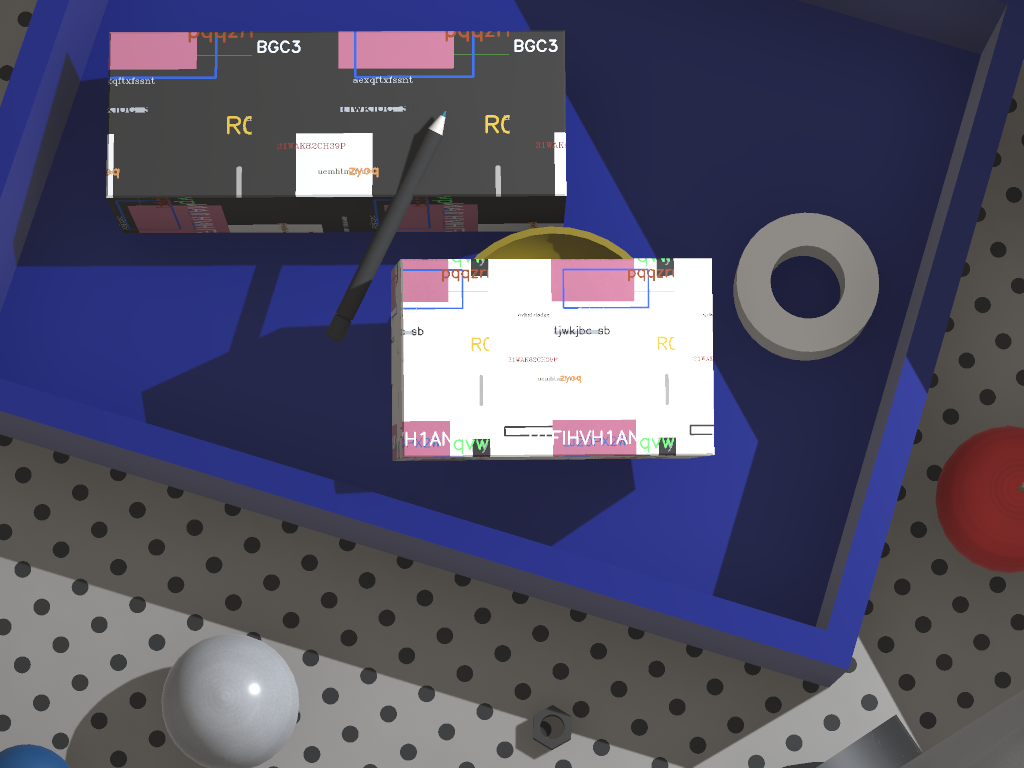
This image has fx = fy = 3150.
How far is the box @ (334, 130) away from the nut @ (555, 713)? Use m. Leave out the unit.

0.26

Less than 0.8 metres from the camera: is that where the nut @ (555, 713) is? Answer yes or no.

no

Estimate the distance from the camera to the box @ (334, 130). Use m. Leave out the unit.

1.31

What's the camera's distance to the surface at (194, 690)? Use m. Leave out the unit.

1.28

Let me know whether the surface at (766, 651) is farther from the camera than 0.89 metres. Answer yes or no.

yes

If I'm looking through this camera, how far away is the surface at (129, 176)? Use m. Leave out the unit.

1.31

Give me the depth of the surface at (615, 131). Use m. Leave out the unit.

1.38

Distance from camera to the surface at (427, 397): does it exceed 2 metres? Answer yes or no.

no

